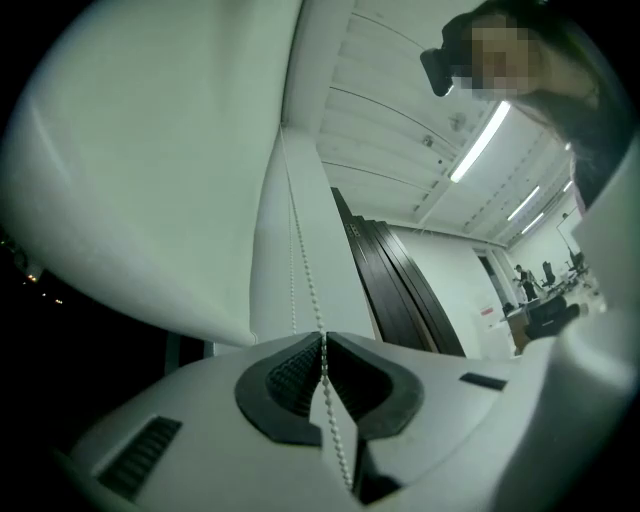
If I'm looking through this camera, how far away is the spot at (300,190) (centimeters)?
40.9 cm
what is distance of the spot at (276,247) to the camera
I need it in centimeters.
27.8 cm
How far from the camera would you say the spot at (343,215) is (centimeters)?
48.1 cm
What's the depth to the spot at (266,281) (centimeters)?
23.5 cm
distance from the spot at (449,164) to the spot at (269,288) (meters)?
2.695 m
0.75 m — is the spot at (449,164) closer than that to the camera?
Nope
